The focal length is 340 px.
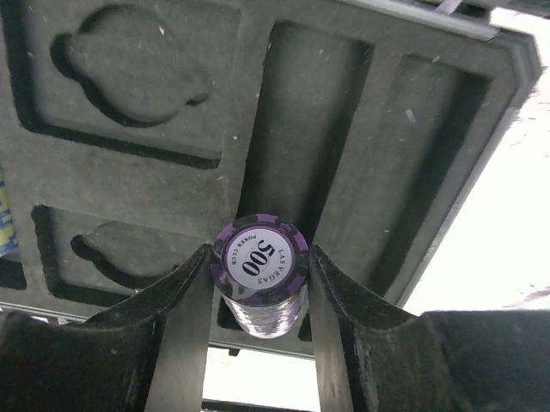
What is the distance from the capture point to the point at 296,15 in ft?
0.408

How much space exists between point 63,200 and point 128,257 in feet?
0.192

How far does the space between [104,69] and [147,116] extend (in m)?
0.027

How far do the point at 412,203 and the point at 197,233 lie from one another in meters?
0.116

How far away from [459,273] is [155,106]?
23.8 centimetres

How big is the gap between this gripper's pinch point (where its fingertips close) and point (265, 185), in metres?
0.045

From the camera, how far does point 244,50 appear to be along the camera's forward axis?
0.429ft

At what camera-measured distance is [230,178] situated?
0.158m

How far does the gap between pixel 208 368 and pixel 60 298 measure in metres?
0.195

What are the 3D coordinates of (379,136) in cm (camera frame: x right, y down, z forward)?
(5.1, -3.6, 16.9)

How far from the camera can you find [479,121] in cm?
14.4

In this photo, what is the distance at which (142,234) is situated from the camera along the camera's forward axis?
20.1cm

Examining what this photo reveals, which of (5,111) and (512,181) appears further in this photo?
(512,181)

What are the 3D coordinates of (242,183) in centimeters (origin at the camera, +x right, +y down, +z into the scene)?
(-1.6, -1.2, 15.9)

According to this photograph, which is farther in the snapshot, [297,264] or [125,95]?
[125,95]

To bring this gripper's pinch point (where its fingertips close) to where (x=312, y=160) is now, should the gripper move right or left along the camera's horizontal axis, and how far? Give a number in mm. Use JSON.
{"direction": "right", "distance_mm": 24}

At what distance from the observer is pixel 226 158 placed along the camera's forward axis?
15.3 cm

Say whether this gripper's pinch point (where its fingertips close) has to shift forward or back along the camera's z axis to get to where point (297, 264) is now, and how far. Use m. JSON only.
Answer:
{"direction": "back", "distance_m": 0.018}

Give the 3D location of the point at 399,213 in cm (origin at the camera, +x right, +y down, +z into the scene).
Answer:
(6.9, 0.3, 19.1)

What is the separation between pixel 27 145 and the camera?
5.99 inches

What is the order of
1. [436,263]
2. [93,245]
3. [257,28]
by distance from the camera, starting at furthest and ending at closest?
[436,263]
[93,245]
[257,28]

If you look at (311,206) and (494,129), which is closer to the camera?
(494,129)

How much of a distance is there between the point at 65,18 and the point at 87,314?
165 mm

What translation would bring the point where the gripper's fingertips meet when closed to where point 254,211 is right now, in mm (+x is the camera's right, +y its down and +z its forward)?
(-7, -18, 41)

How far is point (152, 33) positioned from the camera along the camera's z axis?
0.147 m

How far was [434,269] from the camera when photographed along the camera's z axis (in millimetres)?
252

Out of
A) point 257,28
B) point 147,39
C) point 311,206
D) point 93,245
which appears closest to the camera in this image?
point 257,28
